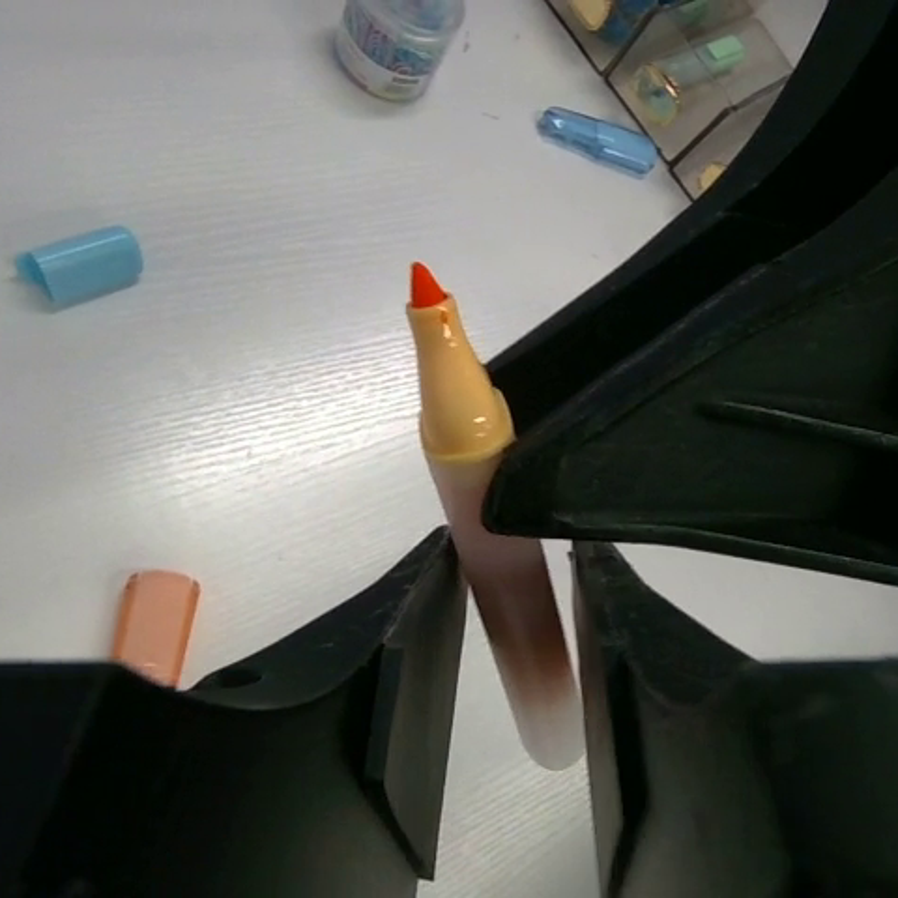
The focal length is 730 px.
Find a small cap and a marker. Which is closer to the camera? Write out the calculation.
Small cap: at (77, 270), depth ≈ 29.7 cm
Marker: at (468, 431), depth ≈ 10.8 cm
Comparison: 10.8 < 29.7
Closer to the camera: marker
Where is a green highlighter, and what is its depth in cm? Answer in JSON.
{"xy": [663, 83], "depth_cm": 48.2}
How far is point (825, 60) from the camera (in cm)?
12.6
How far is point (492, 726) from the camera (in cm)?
34.1
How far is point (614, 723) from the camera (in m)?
0.078
